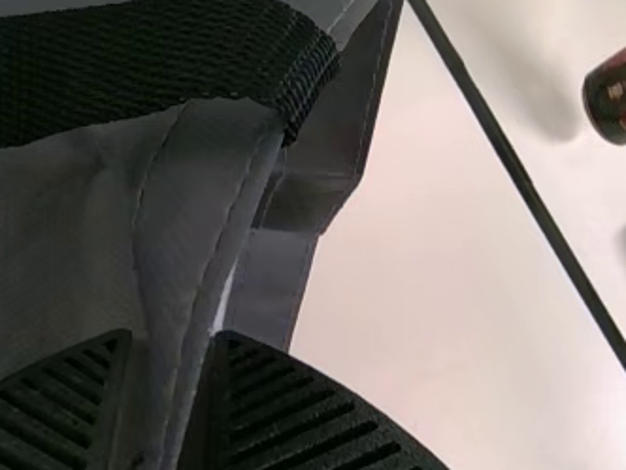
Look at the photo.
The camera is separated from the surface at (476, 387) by 476 mm.
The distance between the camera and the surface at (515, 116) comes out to 594 mm.
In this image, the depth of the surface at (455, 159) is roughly 544 mm.
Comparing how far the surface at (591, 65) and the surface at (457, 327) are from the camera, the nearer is the surface at (457, 327).
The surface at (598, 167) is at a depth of 623 mm.
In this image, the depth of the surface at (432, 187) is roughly 522 mm.
